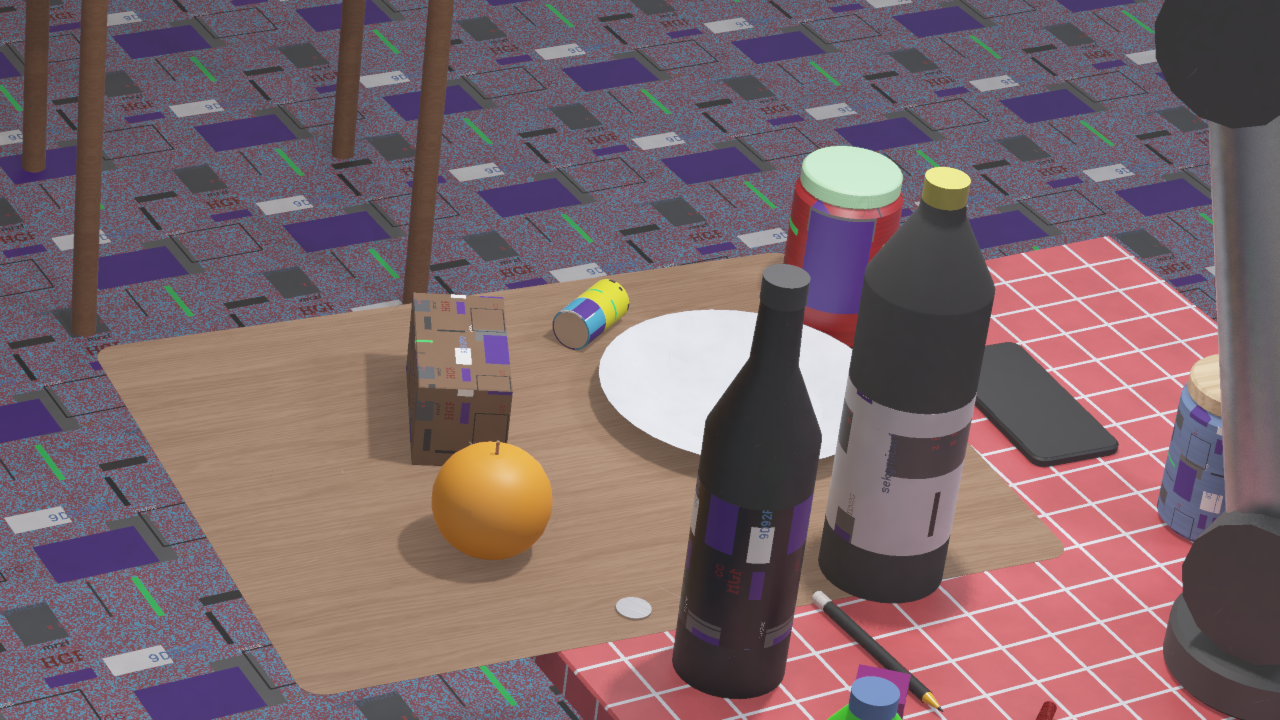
* **camera depth of the bottle at (751, 509) (metres):** 2.30
* **measured depth of the pen at (872, 647) (metres):** 2.44
* **distance camera to the phone at (1037, 410) (metres):** 2.72
* **the box at (456, 375) camera range (metres):** 2.56
